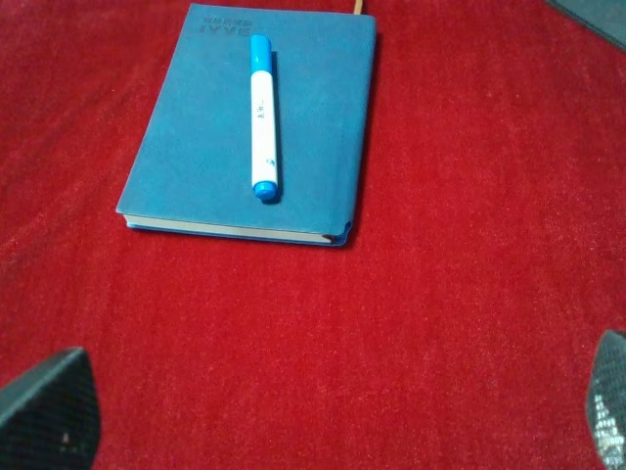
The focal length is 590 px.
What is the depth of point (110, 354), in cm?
34.9
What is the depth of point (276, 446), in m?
0.319
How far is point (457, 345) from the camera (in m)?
0.345
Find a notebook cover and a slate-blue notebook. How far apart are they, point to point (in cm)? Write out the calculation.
Notebook cover: pixel (603, 17), depth ≈ 48.1 cm
Slate-blue notebook: pixel (188, 185), depth ≈ 39.1 cm
Gap across the image ≈ 34.5 cm
Depth gap = 48.1 − 39.1 = 9.0 cm
Total distance = √(gap across the image² + depth gap²) = √(34.5² + 9.0²) = 35.7 cm
